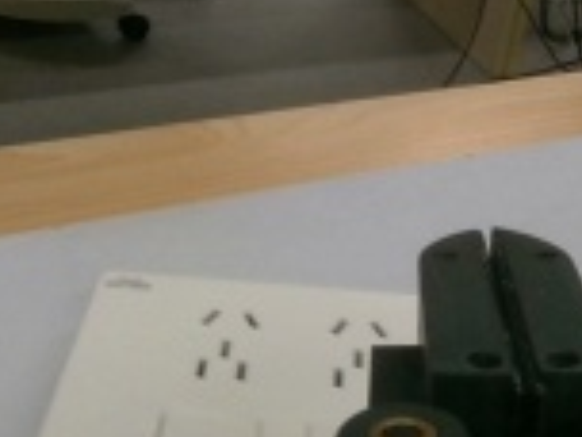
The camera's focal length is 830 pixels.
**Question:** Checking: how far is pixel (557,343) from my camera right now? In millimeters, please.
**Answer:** Estimated at 79 millimeters.

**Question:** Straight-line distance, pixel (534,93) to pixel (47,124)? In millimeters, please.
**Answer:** Somewhere around 1200 millimeters.

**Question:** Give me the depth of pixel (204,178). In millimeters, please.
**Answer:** Approximately 429 millimeters.

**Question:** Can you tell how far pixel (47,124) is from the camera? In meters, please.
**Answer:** Roughly 1.565 meters.

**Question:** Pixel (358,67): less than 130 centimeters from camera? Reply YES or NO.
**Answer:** NO

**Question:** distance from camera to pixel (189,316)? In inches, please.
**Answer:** Close to 11.4 inches.

